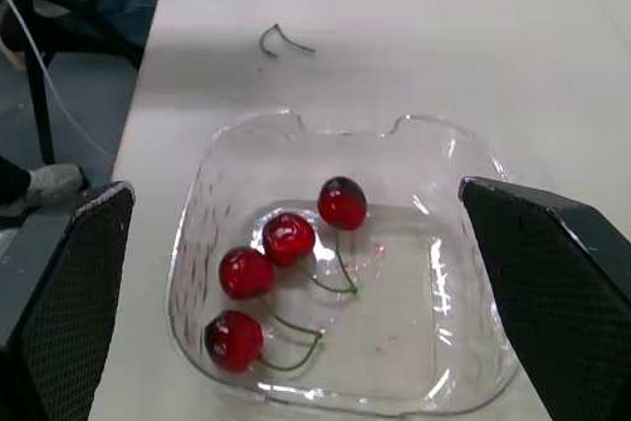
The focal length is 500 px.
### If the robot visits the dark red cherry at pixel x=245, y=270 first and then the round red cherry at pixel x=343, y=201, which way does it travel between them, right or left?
Right.

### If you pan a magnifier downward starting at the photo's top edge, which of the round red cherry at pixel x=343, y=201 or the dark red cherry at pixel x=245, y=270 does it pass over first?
The round red cherry.

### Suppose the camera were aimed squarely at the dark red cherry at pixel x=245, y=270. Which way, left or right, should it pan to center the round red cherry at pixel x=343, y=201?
Right.

